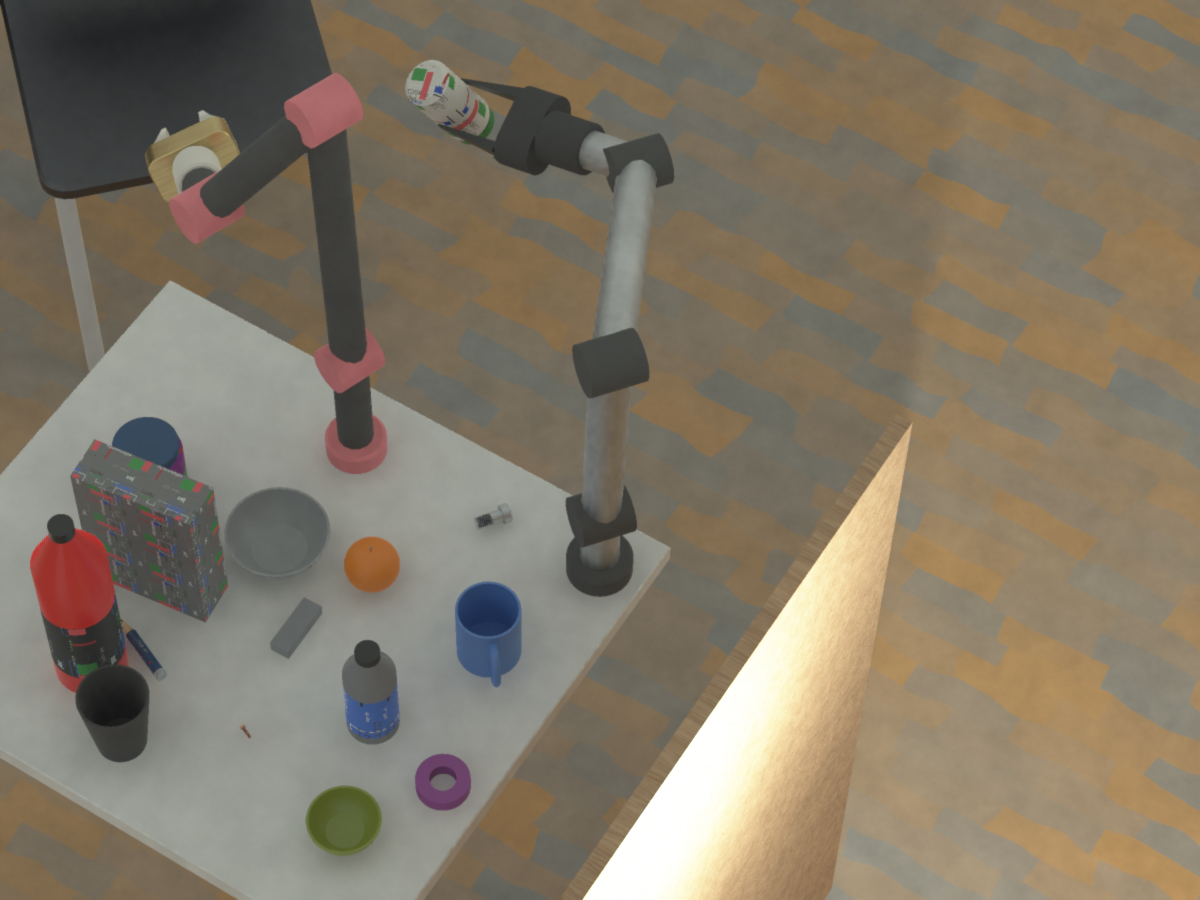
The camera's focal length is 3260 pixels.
End to end, the mug seen at (488, 630) spans about 0.1 metres.
The range from the camera to the bowl seen at (277, 532) is 4.0 metres.
Taking depth into account, the mug seen at (488, 630) and the bowl seen at (277, 532) are 0.3 metres apart.
